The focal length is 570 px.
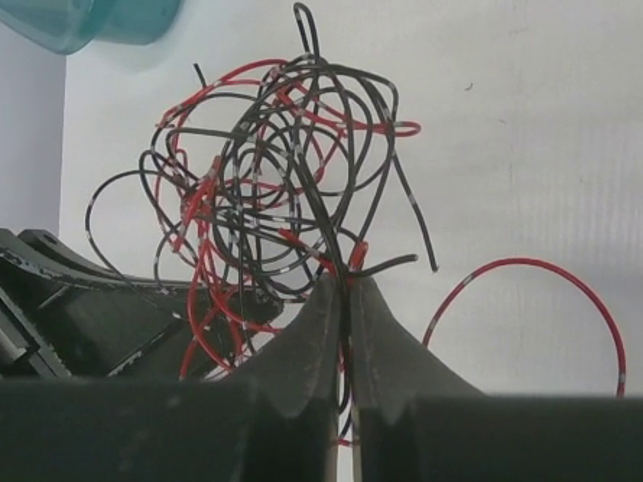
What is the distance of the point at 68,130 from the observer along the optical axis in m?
0.70

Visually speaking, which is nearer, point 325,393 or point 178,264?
point 325,393

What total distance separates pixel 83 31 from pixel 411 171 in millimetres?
300

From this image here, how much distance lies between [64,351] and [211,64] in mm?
314

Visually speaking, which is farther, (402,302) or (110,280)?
(402,302)

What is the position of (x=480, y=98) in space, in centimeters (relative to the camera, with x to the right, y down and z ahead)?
(8.3, -7.5, 28.7)

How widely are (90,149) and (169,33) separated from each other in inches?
7.51

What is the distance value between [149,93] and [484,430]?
0.57 meters

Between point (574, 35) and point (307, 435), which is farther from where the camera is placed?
point (574, 35)

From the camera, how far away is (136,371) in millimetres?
234

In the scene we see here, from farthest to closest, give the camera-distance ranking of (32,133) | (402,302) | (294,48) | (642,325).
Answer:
(32,133) → (294,48) → (402,302) → (642,325)

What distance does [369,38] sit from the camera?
1.133 ft

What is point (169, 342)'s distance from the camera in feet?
0.79

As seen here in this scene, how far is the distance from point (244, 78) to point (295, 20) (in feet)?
0.21

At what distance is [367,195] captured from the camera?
33.9cm

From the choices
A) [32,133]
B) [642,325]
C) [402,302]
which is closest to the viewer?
[642,325]

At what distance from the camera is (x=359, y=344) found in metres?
0.10

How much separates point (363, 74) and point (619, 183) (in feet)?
0.54

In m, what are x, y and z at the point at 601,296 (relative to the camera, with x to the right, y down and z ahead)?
(0.121, 0.024, 0.237)

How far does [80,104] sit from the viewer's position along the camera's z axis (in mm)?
678

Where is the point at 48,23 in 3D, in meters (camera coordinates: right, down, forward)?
(-0.321, -0.257, 0.670)

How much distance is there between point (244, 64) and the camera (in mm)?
440

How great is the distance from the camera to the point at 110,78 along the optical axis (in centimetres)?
62.0
